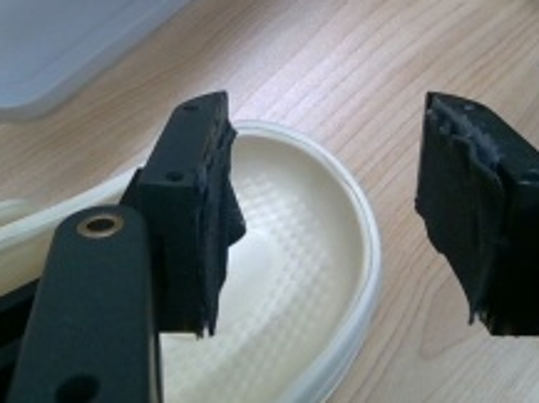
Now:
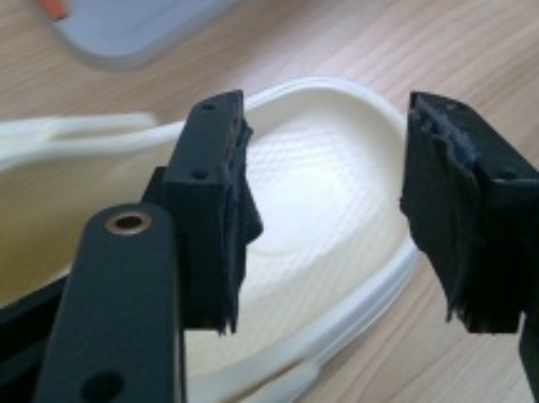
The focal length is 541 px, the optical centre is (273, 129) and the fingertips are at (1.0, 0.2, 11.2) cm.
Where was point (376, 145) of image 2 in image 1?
[312, 192]
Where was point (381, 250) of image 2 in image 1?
[326, 315]
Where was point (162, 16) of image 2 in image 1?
[69, 52]
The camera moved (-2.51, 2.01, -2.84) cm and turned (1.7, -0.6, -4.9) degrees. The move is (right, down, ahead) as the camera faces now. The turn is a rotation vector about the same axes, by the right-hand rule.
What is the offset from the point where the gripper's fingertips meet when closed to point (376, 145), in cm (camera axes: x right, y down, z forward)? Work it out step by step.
Match in image 1: (312, 192)
Lens distortion: small
Corrected for the turn = (312, 192) rotated by (-1.7, 0.6, 4.9) degrees = (312, 212)
Parallax in y = 212 − 145 = 67 px
Pixels from centre = 212 − 129 = 83 px
Depth = (focal length × move down − pixels from centre × move ahead) ÷ parallax = (541 × 2.01 − 83 × (-2.84)) ÷ 67 = (1087.41 − (-235.72)) ÷ 67 = 1323.13 ÷ 67 = 19.7 cm
Right of the camera = (x − centre x) × depth ÷ focal length = (376 − 273) × 19.7 ÷ 541 = 3.8 cm
Down from the camera = (y − centre y) × depth ÷ focal length = (145 − 129) × 19.7 ÷ 541 = 0.6 cm
From the fingertips = (right, down, depth) − fingertips = (3.8, 0.6, 19.7) − (1.0, 0.2, 11.2) = (2.8, 0.4, 8.5) cm
If I closed now, would that point be between the fingertips? no
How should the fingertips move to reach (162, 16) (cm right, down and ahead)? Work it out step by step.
Match in image 1: (69, 52)
Lens distortion: small
Corrected for the turn = (69, 52) rotated by (-1.7, 0.6, 4.9) degrees = (83, 52)
Parallax in x = 83 − 162 = -79 px
Pixels from centre = 83 − 273 = -190 px
Depth = (focal length × move right − pixels from centre × move ahead) ÷ parallax = (541 × (-2.51) − (-190) × (-2.84)) ÷ (-79) = (-1357.91 − 539.6) ÷ (-79) = -1897.51 ÷ (-79) = 24.0 cm
Right of the camera = (x − centre x) × depth ÷ focal length = (162 − 273) × 24.0 ÷ 541 = -4.9 cm
Down from the camera = (y − centre y) × depth ÷ focal length = (16 − 129) × 24.0 ÷ 541 = -5.0 cm
From the fingertips = (right, down, depth) − fingertips = (-4.9, -5.0, 24.0) − (1.0, 0.2, 11.2) = (-5.9, -5.2, 12.8) cm
If I closed now, would that point be between the fingertips? no
